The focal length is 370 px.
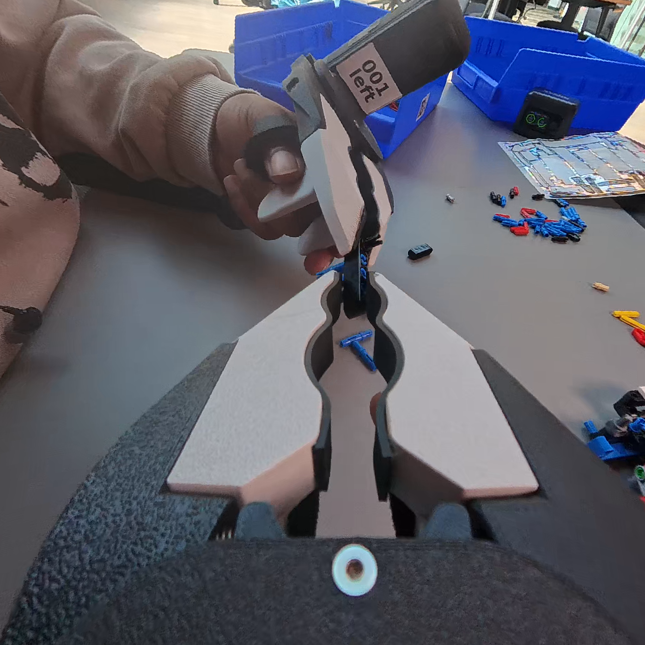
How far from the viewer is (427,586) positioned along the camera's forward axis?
48 millimetres

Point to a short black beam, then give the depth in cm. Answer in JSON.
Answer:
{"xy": [353, 298], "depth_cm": 14.3}

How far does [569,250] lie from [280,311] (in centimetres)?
36.0

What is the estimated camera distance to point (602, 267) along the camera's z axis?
332mm

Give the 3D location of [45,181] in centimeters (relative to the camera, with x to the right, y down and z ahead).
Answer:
(-18.3, -9.6, 26.7)

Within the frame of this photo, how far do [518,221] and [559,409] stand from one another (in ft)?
0.723

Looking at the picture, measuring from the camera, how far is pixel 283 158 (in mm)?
198

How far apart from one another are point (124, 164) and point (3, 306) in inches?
5.80

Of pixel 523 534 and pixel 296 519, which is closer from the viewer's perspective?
pixel 523 534

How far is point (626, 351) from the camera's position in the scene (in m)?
0.263

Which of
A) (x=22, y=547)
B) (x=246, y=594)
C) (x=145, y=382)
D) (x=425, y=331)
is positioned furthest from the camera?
(x=145, y=382)

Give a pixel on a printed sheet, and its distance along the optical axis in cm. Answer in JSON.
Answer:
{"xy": [586, 166], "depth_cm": 44.8}

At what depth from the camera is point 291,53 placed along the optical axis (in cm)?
50.5

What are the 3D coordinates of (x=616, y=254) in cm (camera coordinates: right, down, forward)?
(30.2, -7.0, 34.8)

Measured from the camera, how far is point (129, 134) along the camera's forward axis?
0.931 ft

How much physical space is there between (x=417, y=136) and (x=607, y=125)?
15.54 inches

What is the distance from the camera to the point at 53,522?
0.577 ft

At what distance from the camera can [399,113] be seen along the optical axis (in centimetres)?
38.3

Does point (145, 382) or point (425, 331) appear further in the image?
point (145, 382)
